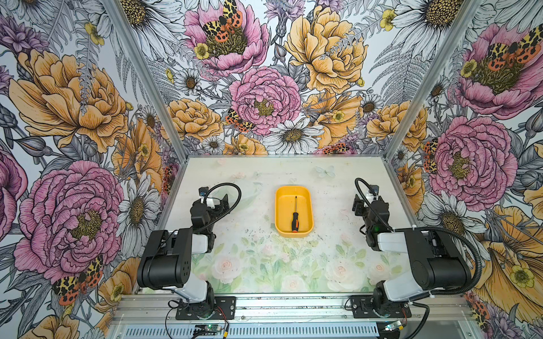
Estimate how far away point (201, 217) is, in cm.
70.8
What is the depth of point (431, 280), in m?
0.448
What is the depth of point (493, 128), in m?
0.673
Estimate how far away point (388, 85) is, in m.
0.962
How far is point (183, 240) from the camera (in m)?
0.498
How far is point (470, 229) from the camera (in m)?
0.754
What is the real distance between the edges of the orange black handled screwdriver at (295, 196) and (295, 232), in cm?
19.2
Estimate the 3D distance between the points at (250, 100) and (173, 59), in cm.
34.9
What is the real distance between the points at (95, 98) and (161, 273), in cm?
58.9
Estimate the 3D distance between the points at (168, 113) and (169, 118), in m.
0.024
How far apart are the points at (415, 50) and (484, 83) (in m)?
0.282
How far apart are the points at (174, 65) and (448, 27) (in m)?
1.068
